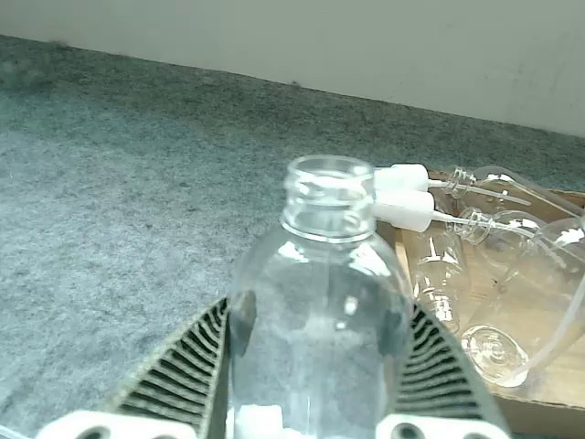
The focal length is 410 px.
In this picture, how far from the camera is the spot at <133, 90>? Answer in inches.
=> 15.3 inches.
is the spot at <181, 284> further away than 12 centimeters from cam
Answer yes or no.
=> Yes.
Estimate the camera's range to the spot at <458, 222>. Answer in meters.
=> 0.241 meters.
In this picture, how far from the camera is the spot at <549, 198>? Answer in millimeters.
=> 273 millimeters.
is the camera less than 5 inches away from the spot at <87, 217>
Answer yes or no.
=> No.
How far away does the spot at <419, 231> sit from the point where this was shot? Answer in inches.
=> 9.2 inches.
